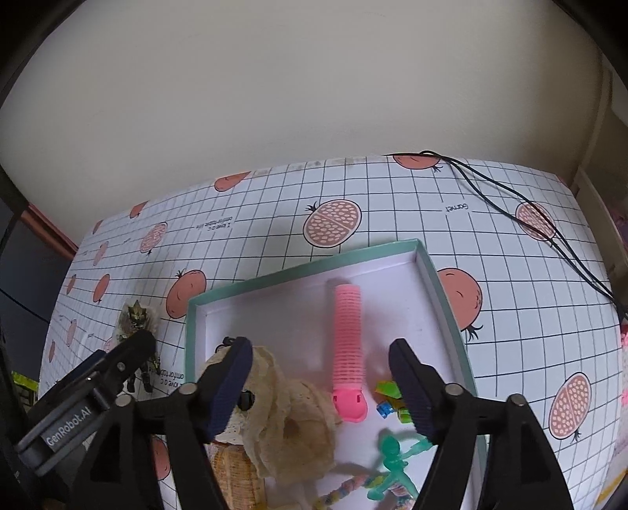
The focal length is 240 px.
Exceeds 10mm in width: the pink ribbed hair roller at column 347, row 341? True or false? True.
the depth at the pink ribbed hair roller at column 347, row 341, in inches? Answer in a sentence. The camera sees the pink ribbed hair roller at column 347, row 341 at a depth of 6.7in.
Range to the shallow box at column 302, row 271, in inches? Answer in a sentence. The shallow box at column 302, row 271 sits 8.4in from the camera.
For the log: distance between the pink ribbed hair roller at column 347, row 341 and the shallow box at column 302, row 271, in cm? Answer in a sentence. The direct distance between the pink ribbed hair roller at column 347, row 341 and the shallow box at column 302, row 271 works out to 7.6cm.
